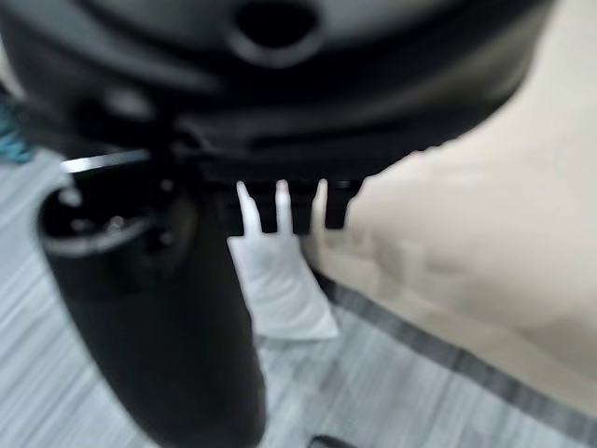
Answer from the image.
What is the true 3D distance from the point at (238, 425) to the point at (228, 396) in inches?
0.7 inches.
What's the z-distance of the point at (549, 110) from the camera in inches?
9.5 inches.
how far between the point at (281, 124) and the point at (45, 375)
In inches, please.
39.9 inches.
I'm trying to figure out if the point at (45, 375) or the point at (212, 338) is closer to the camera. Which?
The point at (212, 338).
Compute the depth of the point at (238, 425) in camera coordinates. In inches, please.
3.9 inches.
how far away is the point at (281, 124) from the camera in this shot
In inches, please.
2.1 inches.
